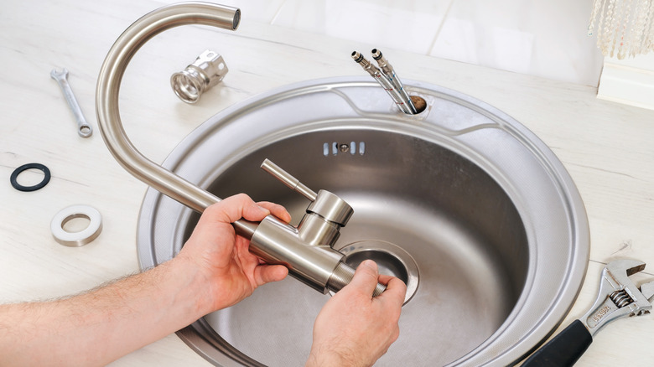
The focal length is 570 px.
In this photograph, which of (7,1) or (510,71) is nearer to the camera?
(510,71)

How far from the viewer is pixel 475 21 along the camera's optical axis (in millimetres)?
1273

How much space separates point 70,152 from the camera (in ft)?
3.35

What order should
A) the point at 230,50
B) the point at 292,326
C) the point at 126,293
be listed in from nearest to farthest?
the point at 126,293, the point at 292,326, the point at 230,50

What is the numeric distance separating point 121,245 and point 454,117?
610 millimetres

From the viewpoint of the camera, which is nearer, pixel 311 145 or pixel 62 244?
pixel 62 244

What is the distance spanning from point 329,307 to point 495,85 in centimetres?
58

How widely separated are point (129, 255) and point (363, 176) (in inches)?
19.3

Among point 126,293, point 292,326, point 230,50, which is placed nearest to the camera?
point 126,293

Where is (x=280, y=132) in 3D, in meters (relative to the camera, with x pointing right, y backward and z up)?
(-0.09, -1.06, 0.09)

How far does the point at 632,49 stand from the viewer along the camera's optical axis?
0.91 meters

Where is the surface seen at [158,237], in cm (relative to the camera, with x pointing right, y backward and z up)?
(-27, -90, -9)

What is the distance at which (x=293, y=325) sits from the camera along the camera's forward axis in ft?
3.29

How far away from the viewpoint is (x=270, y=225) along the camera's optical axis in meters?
0.82

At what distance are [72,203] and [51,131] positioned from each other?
0.63 feet

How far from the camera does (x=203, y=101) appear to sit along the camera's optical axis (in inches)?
43.3

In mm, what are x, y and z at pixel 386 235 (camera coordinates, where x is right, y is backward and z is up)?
(120, -1144, -105)

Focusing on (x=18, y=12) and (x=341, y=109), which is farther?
(x=18, y=12)

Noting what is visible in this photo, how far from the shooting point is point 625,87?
1.01 metres

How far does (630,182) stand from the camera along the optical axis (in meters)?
0.90

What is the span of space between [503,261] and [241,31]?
72 cm

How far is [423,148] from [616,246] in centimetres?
37

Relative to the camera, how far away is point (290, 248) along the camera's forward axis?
0.80m
